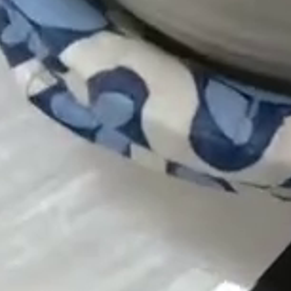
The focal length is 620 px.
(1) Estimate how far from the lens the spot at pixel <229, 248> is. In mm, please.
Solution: 141 mm
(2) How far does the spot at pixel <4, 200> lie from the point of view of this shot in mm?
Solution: 157 mm
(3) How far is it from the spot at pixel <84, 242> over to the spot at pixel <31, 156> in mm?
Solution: 26 mm
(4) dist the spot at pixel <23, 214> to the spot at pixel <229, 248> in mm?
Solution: 49 mm
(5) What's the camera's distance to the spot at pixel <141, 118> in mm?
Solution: 89 mm
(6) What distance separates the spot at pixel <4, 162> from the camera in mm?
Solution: 161 mm
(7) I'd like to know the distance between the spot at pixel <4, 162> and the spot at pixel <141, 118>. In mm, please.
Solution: 79 mm
